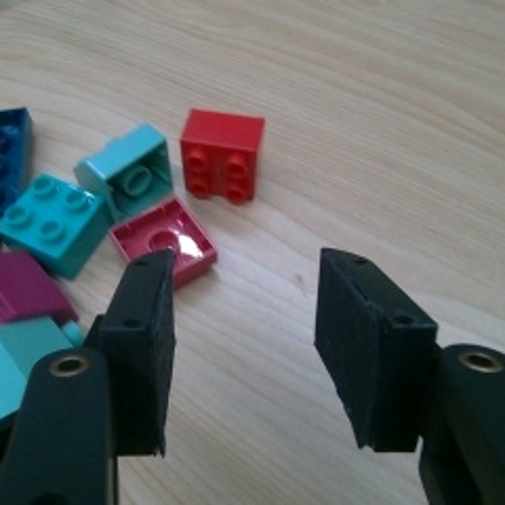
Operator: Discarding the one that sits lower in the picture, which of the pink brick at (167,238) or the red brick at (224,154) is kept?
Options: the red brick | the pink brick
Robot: the red brick
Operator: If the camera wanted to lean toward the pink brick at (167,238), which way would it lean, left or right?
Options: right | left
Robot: left
